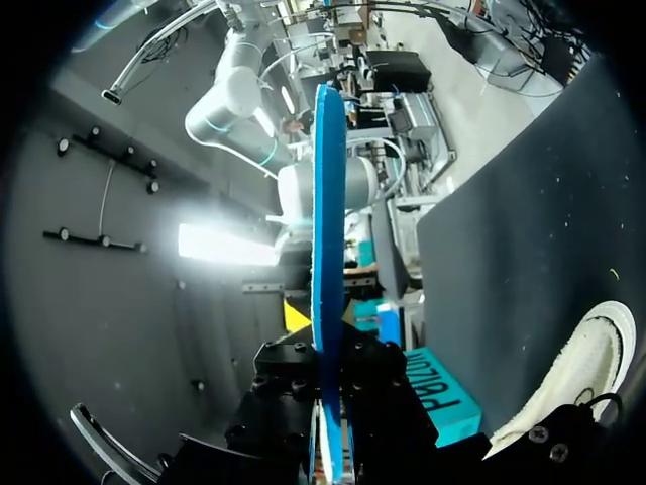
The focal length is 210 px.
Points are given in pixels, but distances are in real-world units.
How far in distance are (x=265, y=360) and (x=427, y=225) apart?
57.3 cm

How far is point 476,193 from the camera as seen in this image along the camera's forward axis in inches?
10.75

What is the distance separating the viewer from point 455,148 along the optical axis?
1.348m

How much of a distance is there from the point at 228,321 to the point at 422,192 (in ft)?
11.029

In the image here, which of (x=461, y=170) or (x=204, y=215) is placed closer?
(x=461, y=170)

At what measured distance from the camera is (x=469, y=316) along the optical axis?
0.325m

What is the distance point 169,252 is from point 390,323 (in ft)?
8.106

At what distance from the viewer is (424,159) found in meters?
1.920

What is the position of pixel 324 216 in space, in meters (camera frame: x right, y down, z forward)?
(-0.001, -0.010, 0.069)

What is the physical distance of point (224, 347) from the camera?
110.04 inches

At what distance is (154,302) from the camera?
173.7 cm

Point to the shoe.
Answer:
(575, 370)

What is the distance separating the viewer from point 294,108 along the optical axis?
13.952 ft

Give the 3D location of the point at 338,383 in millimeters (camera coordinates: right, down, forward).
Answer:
(4, 59, 80)

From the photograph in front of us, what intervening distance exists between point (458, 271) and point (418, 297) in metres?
1.003

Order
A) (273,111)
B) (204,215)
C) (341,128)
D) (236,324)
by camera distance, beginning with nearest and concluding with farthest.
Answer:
(341,128) → (204,215) → (236,324) → (273,111)

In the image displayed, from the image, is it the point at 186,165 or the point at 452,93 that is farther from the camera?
the point at 186,165

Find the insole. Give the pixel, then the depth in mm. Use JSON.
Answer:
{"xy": [327, 232], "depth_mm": 70}

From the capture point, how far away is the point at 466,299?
34.1 cm
